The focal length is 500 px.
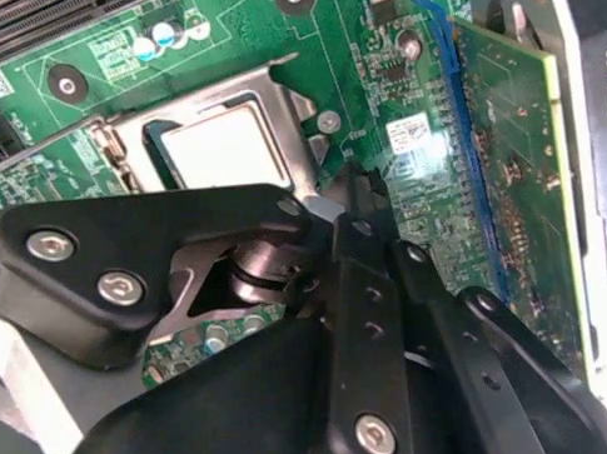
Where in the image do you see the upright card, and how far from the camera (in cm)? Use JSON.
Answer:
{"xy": [520, 180], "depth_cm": 11.2}

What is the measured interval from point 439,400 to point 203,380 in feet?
0.132

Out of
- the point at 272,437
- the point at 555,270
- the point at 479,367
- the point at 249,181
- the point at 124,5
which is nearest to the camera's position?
the point at 272,437

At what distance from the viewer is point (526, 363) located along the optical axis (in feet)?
0.335

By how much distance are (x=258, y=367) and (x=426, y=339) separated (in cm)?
3.7

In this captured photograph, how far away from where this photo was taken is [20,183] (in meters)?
0.173

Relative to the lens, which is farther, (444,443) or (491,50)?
(491,50)

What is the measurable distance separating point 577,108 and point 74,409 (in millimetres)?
90

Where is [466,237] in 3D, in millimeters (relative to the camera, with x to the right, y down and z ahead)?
(59, 4, 177)

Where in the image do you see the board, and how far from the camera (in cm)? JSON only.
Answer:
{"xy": [333, 44], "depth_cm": 14.6}

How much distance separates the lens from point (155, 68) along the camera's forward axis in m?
0.151

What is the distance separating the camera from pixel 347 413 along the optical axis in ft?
0.213

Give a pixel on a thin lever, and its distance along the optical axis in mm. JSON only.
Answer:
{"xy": [40, 146], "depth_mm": 160}

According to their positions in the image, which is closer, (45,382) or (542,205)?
(45,382)

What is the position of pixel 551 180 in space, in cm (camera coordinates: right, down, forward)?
(4.7, -0.9, 9.1)

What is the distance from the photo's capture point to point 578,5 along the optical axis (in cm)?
7.6

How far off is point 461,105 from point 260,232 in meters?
0.076

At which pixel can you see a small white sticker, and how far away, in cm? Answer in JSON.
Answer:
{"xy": [414, 135], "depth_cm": 15.9}

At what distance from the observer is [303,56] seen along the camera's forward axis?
0.148 meters

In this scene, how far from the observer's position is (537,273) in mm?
122

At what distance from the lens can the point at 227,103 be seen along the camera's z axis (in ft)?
0.492
